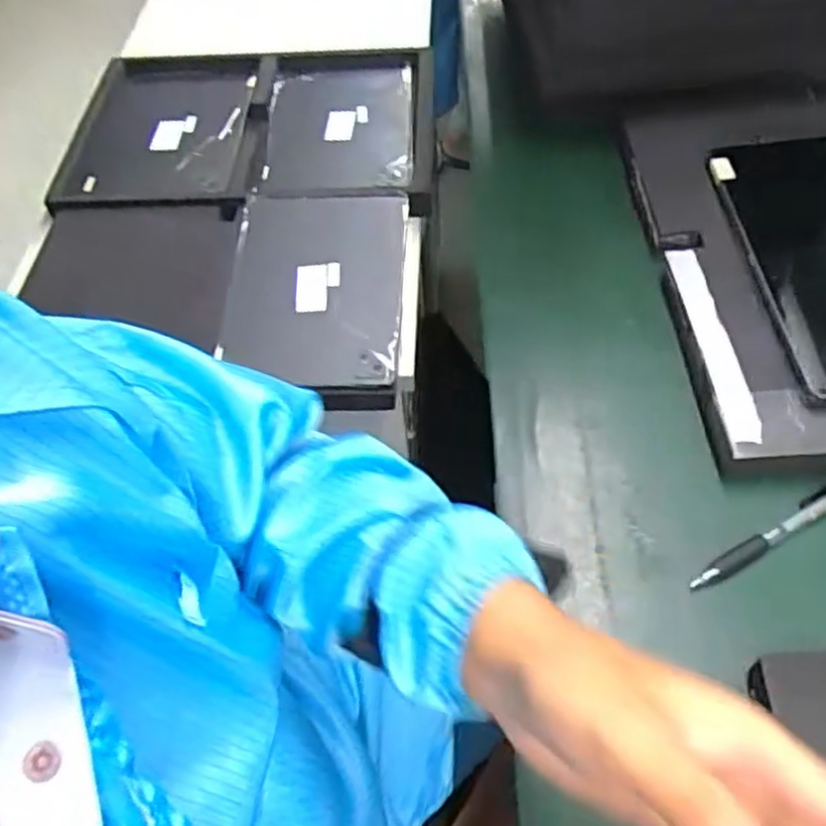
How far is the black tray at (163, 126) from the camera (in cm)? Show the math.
Edges: (50, 211), (255, 61)
True size ≈ 31.0 cm
Apparent size = √((255 − 50)² + (211 − 61)²) = 254 px
Focal length ≈ 750 px
Depth = focal length × true size ÷ apparent size = 750 × 31.0 ÷ 254 = 91.5 cm
